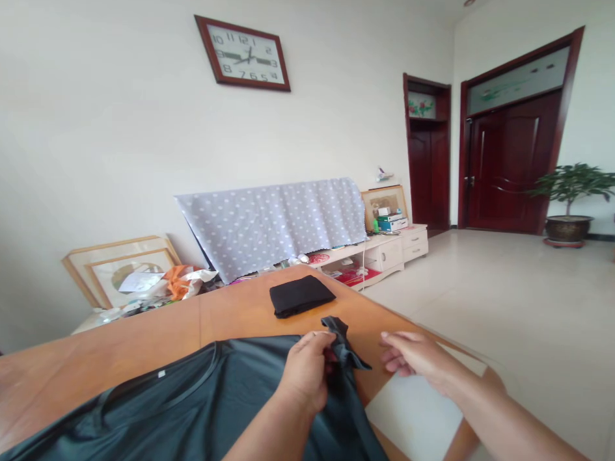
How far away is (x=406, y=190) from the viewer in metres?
2.453

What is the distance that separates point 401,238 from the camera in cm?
196.0

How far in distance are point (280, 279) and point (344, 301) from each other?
0.358 metres

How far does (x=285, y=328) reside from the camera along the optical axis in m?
0.532

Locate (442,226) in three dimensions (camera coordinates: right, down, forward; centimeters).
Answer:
(233.7, -9.1, 343.0)

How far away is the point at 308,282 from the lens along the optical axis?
70.1cm

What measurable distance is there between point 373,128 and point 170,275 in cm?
221.3

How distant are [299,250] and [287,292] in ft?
3.201

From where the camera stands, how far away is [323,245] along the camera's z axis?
5.621 feet

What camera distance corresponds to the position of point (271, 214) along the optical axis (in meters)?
1.459

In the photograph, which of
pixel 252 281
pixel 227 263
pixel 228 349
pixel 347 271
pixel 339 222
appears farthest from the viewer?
pixel 347 271

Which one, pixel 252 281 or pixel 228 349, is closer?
pixel 228 349

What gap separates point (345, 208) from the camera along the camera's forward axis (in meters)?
1.736

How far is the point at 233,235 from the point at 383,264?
1.355 meters

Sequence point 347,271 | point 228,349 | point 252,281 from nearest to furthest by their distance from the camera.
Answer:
point 228,349
point 252,281
point 347,271

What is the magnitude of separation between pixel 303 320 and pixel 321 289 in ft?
0.426

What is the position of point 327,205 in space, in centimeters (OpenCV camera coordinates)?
(16.1, -26.7, 165.3)

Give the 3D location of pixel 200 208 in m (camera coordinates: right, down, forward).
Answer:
(-0.621, -0.172, 1.277)

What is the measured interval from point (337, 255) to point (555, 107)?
2.654 meters

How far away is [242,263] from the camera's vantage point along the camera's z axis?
1461 millimetres

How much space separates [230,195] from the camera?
4.391 ft

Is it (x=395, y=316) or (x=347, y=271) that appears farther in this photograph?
(x=347, y=271)
